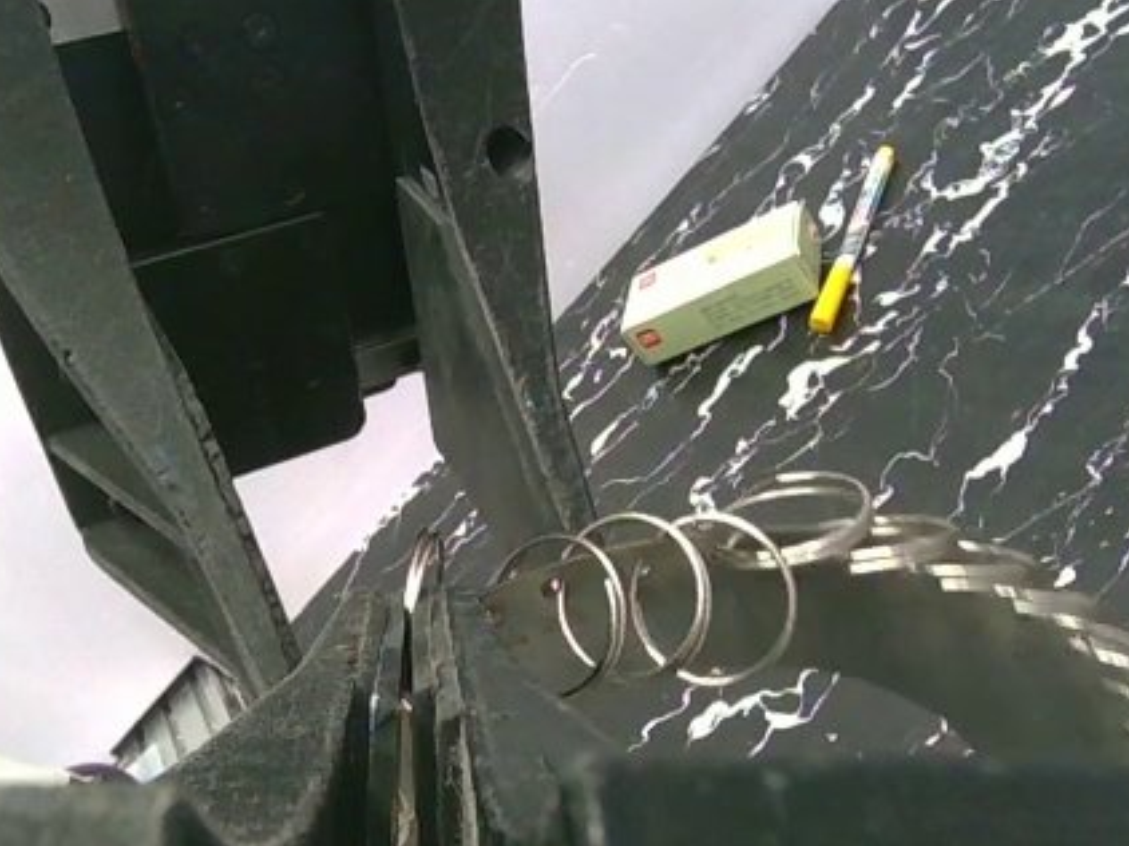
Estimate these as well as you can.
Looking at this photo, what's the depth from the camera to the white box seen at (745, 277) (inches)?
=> Approximately 22.6 in
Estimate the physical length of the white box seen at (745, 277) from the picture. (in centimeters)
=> Approximately 11.8 cm
